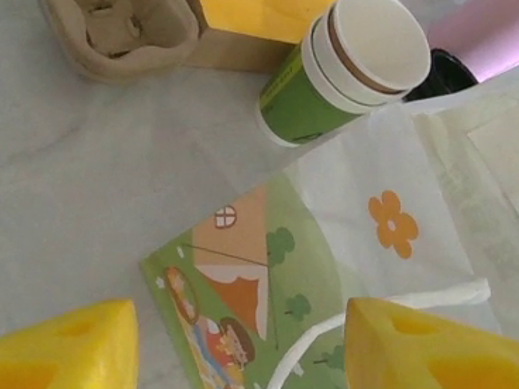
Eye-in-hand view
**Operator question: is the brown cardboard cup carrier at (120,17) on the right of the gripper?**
no

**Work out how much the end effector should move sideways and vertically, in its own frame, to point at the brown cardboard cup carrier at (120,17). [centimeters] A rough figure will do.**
Move the gripper 9 centimeters left and 5 centimeters down.

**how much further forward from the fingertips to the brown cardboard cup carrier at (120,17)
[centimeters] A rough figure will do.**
It's 38 centimeters.

